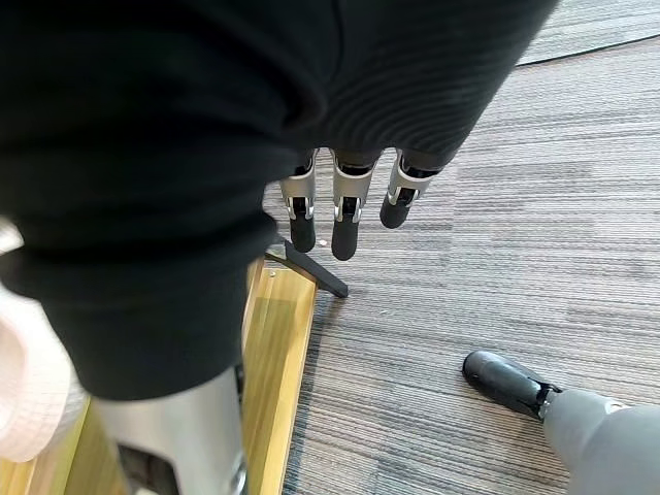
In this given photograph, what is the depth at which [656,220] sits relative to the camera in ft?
1.518

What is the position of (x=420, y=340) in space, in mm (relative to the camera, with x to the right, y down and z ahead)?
(170, 141, 539)

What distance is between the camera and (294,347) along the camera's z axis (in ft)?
1.676

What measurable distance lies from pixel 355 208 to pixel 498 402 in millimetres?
477

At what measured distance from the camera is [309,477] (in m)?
0.545

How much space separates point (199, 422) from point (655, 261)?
0.647 metres

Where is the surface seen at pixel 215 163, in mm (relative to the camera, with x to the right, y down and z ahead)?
(-16, -14, 46)

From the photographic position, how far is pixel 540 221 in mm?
523

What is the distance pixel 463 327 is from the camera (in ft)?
1.706

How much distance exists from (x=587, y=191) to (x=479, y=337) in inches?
11.82

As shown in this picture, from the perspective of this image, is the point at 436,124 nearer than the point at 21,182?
No

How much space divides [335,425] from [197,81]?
1.985 feet

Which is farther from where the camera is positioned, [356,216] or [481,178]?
[481,178]

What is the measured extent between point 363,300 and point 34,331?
0.483m

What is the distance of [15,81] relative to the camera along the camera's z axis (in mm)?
33

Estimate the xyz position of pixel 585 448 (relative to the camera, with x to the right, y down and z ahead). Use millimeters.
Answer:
(238, 170, 276)

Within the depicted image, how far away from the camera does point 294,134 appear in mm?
61

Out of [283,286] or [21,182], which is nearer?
[21,182]

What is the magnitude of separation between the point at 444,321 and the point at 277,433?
32.7 centimetres

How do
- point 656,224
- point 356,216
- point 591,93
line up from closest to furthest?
point 356,216, point 656,224, point 591,93

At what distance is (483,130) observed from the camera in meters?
0.604

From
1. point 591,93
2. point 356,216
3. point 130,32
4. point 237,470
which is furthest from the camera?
point 591,93

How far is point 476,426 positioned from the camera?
0.476m
